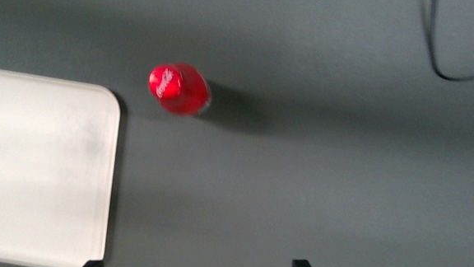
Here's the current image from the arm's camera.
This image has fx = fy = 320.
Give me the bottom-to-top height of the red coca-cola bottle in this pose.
roughly 16.5 cm
